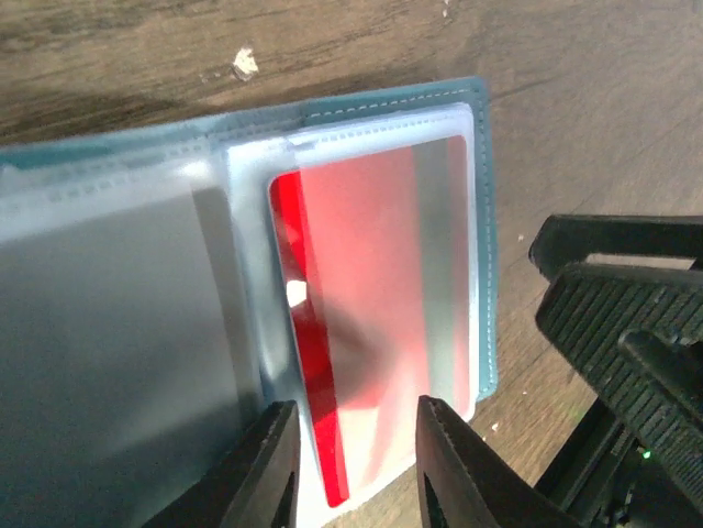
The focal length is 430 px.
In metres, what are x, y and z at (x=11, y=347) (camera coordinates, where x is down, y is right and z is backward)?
(0.011, -0.049, -0.061)

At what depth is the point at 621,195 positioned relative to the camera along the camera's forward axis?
21.9cm

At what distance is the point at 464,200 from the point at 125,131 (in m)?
0.079

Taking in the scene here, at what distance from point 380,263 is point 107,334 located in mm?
55

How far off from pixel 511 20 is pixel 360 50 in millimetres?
64

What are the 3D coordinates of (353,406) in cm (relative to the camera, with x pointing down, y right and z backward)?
(3.2, -0.1, -10.0)

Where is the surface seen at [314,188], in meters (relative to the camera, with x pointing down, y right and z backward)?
(-0.015, -0.008, -0.082)

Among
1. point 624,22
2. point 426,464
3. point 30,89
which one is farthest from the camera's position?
point 624,22

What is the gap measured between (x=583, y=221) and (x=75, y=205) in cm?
11.9

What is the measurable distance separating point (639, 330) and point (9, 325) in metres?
0.104

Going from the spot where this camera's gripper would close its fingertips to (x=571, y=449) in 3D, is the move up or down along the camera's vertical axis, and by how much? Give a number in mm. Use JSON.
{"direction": "down", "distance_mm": 76}

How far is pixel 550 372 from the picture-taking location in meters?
0.207

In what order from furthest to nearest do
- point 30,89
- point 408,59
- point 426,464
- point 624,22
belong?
point 624,22 → point 408,59 → point 426,464 → point 30,89

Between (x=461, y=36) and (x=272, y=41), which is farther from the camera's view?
(x=461, y=36)

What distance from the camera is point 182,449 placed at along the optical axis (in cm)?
7.7

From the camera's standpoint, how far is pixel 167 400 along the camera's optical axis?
7.4 centimetres

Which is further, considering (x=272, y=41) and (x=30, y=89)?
(x=272, y=41)

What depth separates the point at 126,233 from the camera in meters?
0.068

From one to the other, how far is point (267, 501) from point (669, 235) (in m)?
0.116

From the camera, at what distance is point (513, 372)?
182mm

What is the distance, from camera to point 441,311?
117mm

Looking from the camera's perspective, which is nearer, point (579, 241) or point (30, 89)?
point (30, 89)

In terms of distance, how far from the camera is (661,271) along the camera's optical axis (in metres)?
0.078

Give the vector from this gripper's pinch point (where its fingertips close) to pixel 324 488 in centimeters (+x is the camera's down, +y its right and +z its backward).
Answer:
(1.8, -0.8, -0.6)

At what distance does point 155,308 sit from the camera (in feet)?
0.234

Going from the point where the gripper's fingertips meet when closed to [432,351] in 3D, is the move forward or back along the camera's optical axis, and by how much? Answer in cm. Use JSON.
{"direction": "forward", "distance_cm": 2.3}

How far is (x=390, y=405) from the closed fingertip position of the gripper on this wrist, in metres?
0.016
